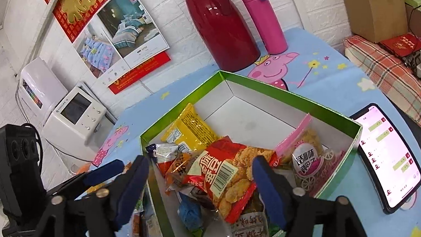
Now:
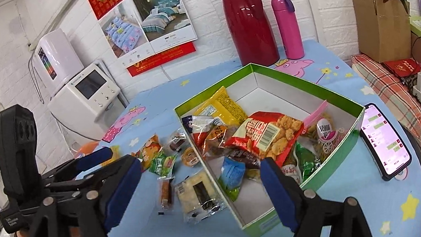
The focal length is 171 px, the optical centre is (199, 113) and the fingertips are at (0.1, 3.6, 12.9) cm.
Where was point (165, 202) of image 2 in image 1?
[136, 236]
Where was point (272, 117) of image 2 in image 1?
[230, 151]
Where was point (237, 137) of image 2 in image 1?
[192, 175]
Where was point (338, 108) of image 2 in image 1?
[326, 123]
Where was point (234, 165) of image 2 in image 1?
[187, 209]
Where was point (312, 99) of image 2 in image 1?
[294, 111]
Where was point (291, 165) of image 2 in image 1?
[254, 213]
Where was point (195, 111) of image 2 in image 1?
[163, 135]
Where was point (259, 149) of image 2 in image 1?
[213, 194]
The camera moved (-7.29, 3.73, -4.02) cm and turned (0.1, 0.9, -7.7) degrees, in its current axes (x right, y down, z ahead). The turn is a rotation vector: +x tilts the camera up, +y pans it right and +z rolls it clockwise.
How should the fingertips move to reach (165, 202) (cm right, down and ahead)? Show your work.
In image 1: (136, 236)
Lens distortion: too large to triangulate
Depth by eye ≈ 24.2 cm
Right of the camera ≈ -5.4 cm
Down from the camera ≈ 14.0 cm
Offset = (right, down, depth) - fingertips = (-5.4, 14.0, 24.2) - (0.1, 3.6, 12.9) = (-5.5, 10.4, 11.3) cm
Between the fingers? no
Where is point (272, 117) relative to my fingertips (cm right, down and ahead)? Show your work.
In image 1: (230, 151)
Lens distortion: too large to triangulate
Depth by eye ≈ 21.0 cm
Right of the camera ≈ 9.6 cm
Down from the camera ≈ 0.5 cm
Offset = (right, down, depth) - fingertips = (9.6, 0.5, 21.0) - (0.1, 3.6, 12.9) = (9.5, -3.1, 8.1) cm
Between the fingers? no
